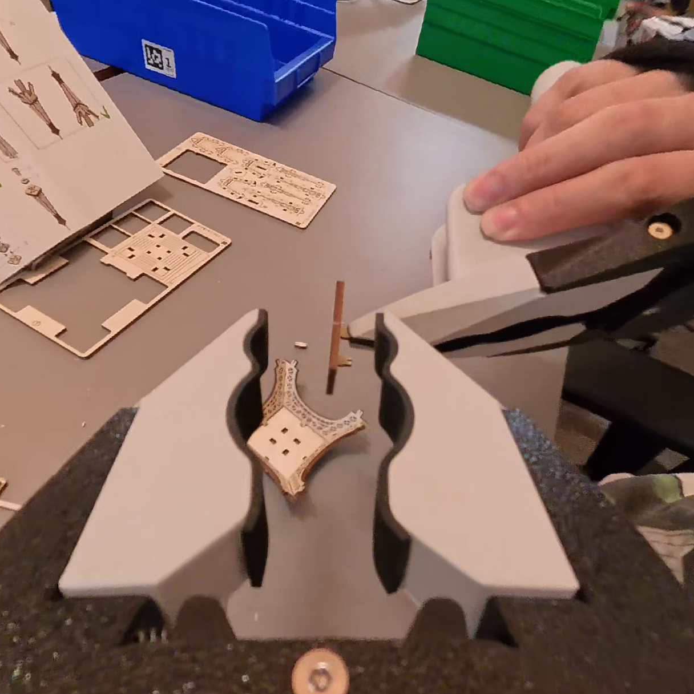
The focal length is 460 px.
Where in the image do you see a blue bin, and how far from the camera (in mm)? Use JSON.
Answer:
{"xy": [190, 18], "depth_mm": 490}

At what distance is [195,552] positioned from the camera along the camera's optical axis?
2.54 inches

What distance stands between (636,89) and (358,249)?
0.280m

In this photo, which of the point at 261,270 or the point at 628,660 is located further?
the point at 261,270

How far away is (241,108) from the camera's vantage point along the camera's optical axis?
21.64 inches

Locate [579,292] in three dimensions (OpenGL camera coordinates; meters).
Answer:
(0.075, 0.018, -0.156)

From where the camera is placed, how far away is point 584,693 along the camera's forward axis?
4.9 centimetres

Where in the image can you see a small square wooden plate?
(337, 327)

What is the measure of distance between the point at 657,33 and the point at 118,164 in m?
0.811

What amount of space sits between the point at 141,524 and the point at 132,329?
284 millimetres

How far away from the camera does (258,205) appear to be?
1.462 ft

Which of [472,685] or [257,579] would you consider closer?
[472,685]

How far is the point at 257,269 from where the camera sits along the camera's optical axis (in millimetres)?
391

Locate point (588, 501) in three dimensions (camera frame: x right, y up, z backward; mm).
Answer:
(39, -26, -77)

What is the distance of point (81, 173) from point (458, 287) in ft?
1.103

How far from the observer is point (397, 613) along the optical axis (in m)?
0.241

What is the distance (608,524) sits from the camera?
0.073 metres

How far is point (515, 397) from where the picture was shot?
1.192ft
